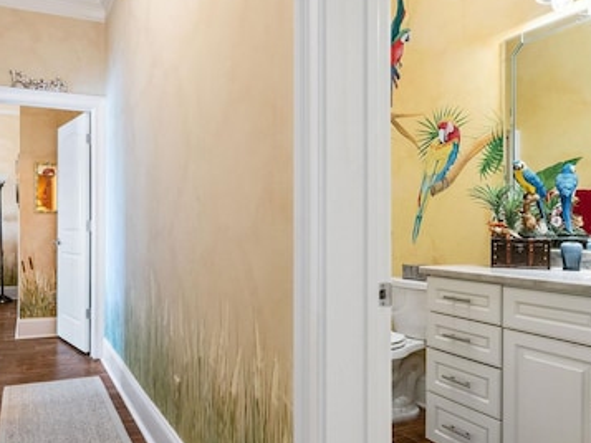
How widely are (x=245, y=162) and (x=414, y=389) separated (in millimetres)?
2109

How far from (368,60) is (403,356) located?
1916 mm

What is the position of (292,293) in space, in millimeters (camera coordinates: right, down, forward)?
(-16, 179, 1227)

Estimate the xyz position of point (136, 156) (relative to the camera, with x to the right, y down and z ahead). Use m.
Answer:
(-0.95, -0.39, 2.78)

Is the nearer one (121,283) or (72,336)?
(121,283)

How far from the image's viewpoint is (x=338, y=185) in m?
1.13

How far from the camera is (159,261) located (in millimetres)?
2325

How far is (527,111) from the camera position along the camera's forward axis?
8.78 feet

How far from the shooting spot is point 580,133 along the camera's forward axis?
247cm

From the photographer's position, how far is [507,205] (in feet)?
8.17

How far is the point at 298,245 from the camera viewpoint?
3.84 ft

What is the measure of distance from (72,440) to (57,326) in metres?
2.45

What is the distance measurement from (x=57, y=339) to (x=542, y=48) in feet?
14.1

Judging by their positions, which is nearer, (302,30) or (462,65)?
(302,30)

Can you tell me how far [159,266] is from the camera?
233cm

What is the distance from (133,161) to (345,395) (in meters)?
2.18

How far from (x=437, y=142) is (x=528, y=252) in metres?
0.91

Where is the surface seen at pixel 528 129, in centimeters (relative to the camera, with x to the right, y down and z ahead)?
(114, -46, 267)

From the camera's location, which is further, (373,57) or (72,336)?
(72,336)

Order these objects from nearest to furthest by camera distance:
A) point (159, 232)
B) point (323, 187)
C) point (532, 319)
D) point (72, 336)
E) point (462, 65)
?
point (323, 187)
point (532, 319)
point (159, 232)
point (462, 65)
point (72, 336)

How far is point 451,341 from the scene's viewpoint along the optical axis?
7.49 ft

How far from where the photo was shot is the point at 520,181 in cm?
261

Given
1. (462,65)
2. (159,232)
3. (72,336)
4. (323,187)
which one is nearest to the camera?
(323,187)
